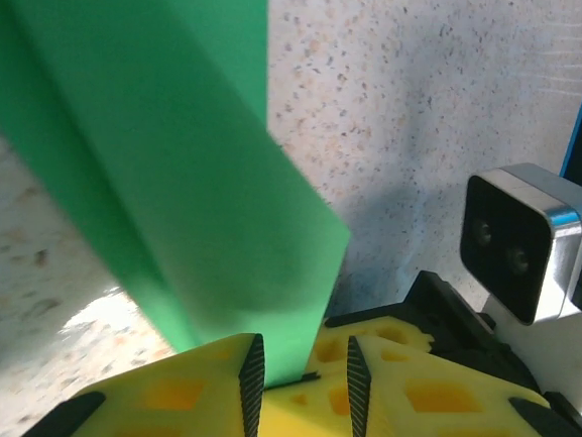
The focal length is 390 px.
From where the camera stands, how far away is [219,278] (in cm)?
10.4

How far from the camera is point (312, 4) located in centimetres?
12.0

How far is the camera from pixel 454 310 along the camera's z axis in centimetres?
15.8

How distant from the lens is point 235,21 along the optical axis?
4.00 inches

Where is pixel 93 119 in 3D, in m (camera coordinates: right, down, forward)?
(-0.040, -0.020, 0.079)

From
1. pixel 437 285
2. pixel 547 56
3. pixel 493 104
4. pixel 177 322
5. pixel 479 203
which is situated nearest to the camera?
pixel 177 322

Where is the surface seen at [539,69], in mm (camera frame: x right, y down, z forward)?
(197, -119, 301)

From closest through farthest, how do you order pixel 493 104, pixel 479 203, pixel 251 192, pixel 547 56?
1. pixel 251 192
2. pixel 479 203
3. pixel 493 104
4. pixel 547 56

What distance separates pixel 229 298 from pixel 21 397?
0.05 m

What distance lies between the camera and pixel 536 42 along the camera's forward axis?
0.911 ft

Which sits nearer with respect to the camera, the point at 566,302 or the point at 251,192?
the point at 251,192

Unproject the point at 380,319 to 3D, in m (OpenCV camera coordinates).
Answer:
(0.035, 0.039, 0.153)

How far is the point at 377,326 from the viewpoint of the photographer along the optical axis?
0.489 feet

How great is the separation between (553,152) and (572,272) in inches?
15.00

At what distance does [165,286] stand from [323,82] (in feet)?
0.27

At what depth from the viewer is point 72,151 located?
82 mm

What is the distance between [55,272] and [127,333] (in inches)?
1.08

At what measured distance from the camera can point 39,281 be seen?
88mm

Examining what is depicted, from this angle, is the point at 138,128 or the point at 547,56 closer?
the point at 138,128

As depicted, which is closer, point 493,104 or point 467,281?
point 493,104

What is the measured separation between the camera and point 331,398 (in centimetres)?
12.4

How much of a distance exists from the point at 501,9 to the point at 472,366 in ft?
0.66

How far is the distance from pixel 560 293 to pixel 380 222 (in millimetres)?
85
